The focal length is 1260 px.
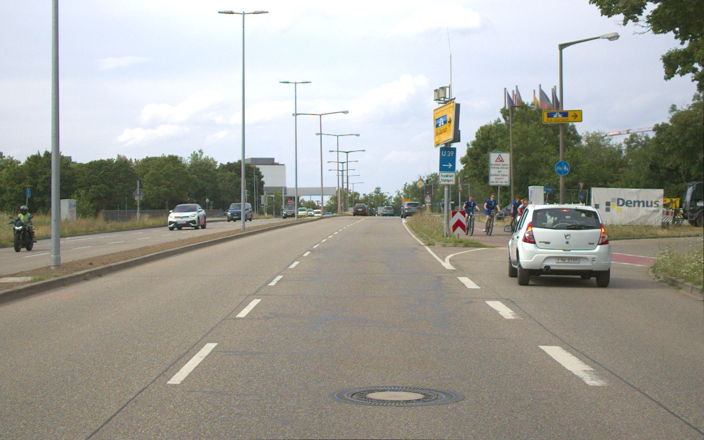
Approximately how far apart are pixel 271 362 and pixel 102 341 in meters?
2.58

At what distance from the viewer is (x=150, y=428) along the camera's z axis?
8.53 metres

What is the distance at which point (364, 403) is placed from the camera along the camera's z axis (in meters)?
9.74

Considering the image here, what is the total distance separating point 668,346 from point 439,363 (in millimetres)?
3137

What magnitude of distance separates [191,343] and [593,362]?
4.31m

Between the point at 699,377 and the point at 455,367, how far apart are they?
2211mm

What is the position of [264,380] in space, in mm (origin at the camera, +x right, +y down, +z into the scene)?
(-740, 1417, 10877)

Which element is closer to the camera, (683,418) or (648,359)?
(683,418)

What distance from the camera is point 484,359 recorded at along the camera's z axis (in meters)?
12.4

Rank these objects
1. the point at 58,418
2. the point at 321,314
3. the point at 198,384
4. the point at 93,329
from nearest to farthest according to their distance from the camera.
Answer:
1. the point at 58,418
2. the point at 198,384
3. the point at 93,329
4. the point at 321,314

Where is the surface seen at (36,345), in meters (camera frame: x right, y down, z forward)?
(-3.33, 1.37, 13.37)

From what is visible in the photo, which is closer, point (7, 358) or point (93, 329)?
point (7, 358)

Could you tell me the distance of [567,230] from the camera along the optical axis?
22910 millimetres

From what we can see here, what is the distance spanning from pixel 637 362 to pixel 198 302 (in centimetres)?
863

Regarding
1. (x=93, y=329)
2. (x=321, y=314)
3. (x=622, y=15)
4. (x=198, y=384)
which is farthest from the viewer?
(x=622, y=15)

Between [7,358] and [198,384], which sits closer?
[198,384]

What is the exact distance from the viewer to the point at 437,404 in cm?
955

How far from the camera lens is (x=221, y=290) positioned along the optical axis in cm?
2196

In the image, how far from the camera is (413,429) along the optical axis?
853cm

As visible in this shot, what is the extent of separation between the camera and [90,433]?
826cm

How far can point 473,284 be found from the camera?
950 inches

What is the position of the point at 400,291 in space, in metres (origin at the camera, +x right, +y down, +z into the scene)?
(0.88, 1.30, 21.53)

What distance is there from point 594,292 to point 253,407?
13443mm
